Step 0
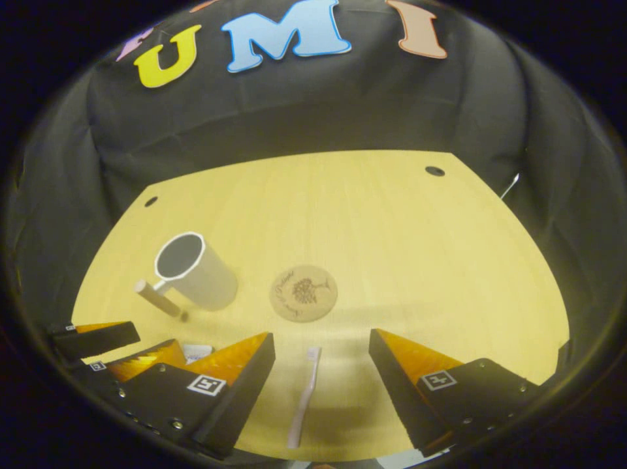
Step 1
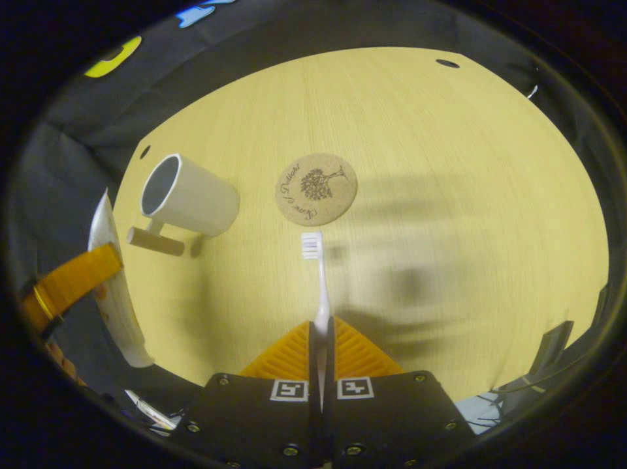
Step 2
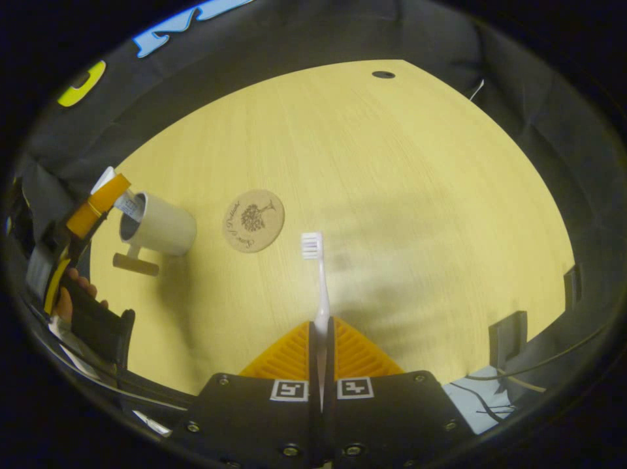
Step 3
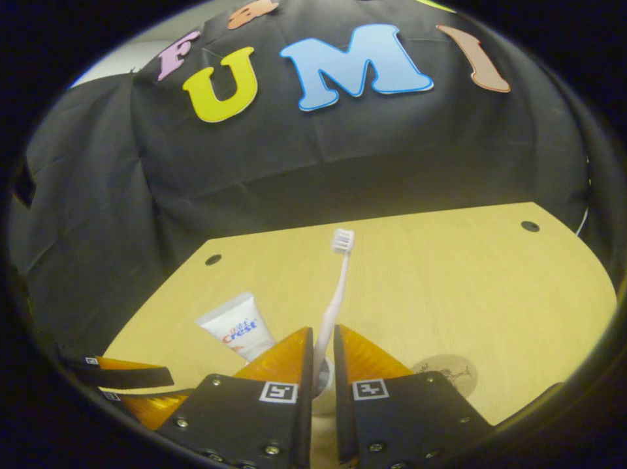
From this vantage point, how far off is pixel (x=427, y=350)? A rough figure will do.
Pixel (x=427, y=350) sits about 18cm away.
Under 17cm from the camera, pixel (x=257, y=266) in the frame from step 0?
nope
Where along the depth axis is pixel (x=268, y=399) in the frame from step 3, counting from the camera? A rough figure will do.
6cm.
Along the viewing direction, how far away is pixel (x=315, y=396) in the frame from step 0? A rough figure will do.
17cm, roughly.
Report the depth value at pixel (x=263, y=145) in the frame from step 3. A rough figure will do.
The camera is 57cm from pixel (x=263, y=145) in the frame from step 3.
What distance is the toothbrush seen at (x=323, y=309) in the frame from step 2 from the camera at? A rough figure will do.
I'd say 15cm.
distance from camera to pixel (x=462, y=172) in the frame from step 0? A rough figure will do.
Maybe 47cm.
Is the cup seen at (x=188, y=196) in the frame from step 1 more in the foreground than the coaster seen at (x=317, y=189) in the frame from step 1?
yep
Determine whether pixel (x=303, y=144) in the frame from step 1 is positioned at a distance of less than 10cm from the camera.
nope
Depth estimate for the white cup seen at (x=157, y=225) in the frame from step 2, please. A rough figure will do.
Estimated at 23cm.
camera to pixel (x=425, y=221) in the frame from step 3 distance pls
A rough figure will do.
Looks like 47cm.
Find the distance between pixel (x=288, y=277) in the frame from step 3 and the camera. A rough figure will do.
39cm, roughly.
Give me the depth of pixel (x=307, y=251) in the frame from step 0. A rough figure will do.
33cm or so.
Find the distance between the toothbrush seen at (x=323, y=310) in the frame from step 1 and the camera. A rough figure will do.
Its depth is about 14cm.
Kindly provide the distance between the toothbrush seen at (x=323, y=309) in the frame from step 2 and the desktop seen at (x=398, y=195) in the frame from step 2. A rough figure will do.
roughly 19cm
